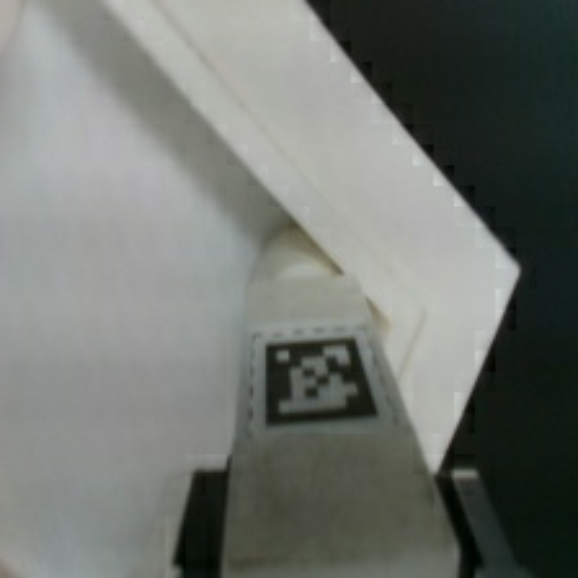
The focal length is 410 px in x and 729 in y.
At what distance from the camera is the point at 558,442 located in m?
0.16

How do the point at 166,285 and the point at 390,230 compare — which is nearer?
the point at 390,230

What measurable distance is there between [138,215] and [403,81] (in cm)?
9.2

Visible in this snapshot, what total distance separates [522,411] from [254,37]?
12.9 cm

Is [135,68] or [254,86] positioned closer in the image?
[254,86]

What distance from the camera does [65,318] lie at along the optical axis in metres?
0.14

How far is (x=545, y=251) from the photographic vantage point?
0.15m

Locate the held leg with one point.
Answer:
[321, 388]

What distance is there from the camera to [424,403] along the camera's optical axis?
0.12 meters

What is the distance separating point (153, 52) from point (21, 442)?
0.10m

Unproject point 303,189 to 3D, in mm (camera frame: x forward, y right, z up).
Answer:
(112, 3, 15)

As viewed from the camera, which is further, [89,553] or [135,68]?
[89,553]

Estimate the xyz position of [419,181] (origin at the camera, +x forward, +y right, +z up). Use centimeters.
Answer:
(11.4, 3.5, 1.6)

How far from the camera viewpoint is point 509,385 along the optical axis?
15.6 cm

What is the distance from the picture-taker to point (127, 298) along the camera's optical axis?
5.50 inches

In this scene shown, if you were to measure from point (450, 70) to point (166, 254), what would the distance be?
3.99 inches

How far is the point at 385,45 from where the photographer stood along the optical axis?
5.25 inches

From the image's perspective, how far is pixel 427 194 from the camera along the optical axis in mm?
115
